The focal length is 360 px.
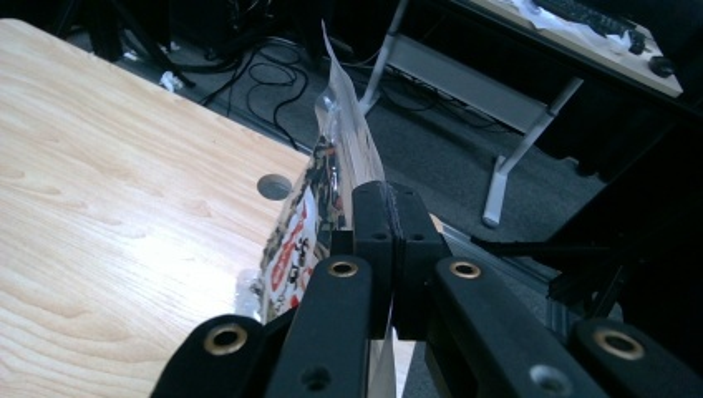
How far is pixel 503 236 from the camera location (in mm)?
1427

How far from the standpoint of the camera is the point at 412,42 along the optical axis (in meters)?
1.49

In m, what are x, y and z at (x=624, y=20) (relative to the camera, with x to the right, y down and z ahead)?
(0.890, -0.580, 1.165)

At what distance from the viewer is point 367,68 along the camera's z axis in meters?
1.87

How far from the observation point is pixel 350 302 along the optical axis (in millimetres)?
63

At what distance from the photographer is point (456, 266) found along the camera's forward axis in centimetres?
7.3

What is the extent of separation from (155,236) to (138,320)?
0.10 metres

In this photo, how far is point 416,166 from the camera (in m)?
1.56

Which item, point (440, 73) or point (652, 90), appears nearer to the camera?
point (652, 90)

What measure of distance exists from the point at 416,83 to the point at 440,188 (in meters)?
0.74

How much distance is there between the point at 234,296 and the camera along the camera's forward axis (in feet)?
1.30

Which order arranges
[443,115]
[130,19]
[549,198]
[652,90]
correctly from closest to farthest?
1. [652,90]
2. [130,19]
3. [549,198]
4. [443,115]

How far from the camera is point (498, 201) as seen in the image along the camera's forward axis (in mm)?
1502

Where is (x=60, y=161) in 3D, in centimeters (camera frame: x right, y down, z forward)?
(-36.3, -4.6, 44.7)

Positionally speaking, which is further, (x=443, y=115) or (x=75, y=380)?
(x=443, y=115)

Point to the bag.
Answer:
(319,191)

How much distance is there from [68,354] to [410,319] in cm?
38.2

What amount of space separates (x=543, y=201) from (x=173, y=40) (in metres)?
1.83
